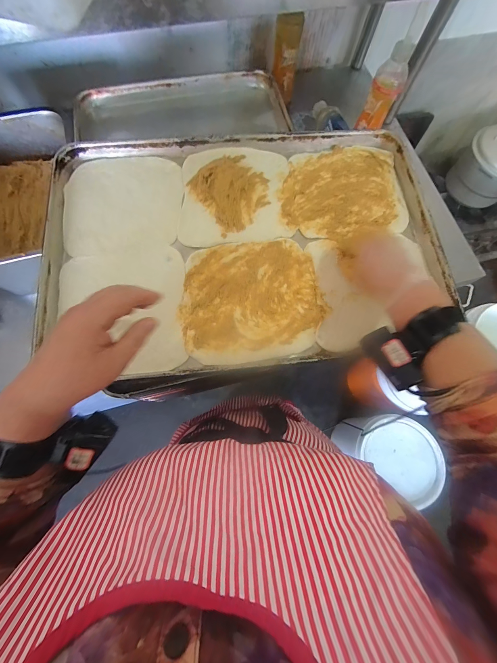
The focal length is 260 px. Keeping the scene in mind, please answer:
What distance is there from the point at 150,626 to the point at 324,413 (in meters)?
1.30

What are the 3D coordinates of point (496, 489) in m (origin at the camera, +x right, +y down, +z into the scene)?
(0.193, 0.123, 0.201)

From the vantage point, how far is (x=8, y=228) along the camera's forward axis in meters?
0.56

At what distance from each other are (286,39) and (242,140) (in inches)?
17.40

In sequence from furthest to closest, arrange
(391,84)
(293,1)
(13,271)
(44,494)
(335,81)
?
1. (335,81)
2. (293,1)
3. (391,84)
4. (13,271)
5. (44,494)

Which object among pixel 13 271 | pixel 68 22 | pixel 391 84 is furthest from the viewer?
pixel 391 84

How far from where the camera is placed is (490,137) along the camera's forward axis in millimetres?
1018

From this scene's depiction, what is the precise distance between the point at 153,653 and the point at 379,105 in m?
0.93

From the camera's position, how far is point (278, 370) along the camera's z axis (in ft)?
4.55

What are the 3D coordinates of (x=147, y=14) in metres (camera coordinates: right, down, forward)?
(-0.175, -0.546, 0.445)

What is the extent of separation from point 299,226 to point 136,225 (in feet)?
0.88

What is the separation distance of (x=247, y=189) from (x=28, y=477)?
47.0 centimetres

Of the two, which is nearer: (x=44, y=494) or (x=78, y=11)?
(x=44, y=494)

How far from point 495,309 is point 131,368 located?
866mm

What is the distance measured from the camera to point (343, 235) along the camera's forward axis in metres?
0.43

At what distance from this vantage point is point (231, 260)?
409mm

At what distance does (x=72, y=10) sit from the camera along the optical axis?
368mm

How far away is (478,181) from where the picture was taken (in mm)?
1083

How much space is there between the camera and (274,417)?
13.02 inches

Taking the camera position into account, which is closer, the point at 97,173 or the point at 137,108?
the point at 97,173

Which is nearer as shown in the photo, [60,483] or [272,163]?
[60,483]

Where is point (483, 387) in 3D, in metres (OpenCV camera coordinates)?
(0.209, 0.049, 0.230)

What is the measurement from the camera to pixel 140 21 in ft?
1.49
